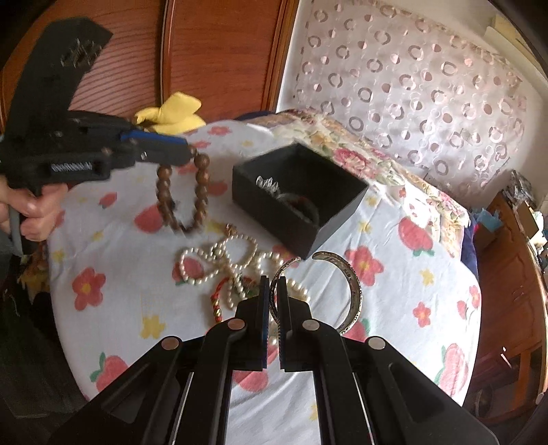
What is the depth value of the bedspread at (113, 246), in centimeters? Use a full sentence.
Along the camera's viewing axis, the bedspread at (113, 246) is 20.2 cm out.

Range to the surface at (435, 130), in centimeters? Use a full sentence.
From the viewpoint of this photo, the surface at (435, 130) is 128.6 cm away.

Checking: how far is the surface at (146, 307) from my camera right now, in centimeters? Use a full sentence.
The surface at (146, 307) lies at roughly 16.9 cm from the camera.

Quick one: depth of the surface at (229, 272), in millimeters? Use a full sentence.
Relative to the camera, the surface at (229, 272) sits at a depth of 208 mm.

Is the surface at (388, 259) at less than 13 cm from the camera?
no

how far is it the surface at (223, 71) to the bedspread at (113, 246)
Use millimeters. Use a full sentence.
As the crow flies, the surface at (223, 71) to the bedspread at (113, 246) is 1007 mm.

